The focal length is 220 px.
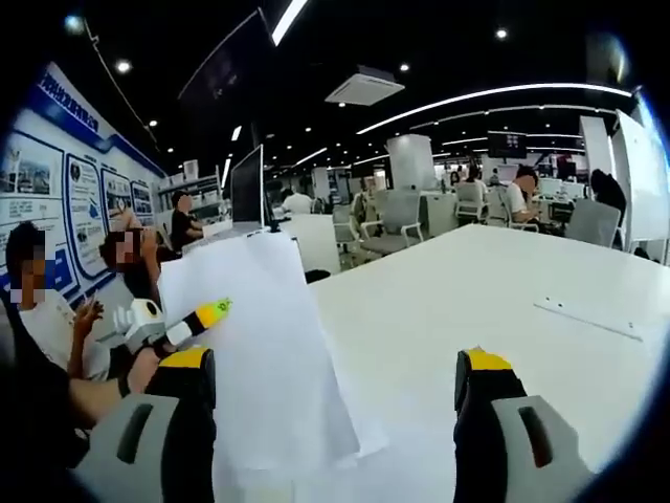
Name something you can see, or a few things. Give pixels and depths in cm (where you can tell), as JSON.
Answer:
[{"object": "white table", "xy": [503, 282], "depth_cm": 37.7}, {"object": "thin pale strip", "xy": [586, 318]}, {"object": "dark monitor", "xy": [245, 187], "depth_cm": 69.1}]

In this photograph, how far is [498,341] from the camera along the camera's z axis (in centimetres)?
23.3

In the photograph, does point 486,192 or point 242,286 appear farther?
point 486,192

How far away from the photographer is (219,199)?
157.35 inches

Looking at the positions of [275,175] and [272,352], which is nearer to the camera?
[272,352]

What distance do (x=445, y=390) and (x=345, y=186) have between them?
200.63 inches

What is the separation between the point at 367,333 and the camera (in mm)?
328

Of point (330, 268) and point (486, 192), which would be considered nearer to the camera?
point (330, 268)

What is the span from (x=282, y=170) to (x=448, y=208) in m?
3.685

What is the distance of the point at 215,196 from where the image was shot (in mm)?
3980

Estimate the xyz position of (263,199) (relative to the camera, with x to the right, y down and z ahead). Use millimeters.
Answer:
(-204, -157, 591)

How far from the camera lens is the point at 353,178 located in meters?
4.988

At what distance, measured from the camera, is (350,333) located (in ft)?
1.105

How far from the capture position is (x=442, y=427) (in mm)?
147

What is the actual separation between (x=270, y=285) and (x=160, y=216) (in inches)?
178.80

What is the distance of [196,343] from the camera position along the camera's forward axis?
0.223 meters

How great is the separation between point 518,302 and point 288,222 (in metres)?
1.972

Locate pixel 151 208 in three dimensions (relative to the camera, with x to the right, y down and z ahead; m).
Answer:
(-3.416, -0.870, 2.975)
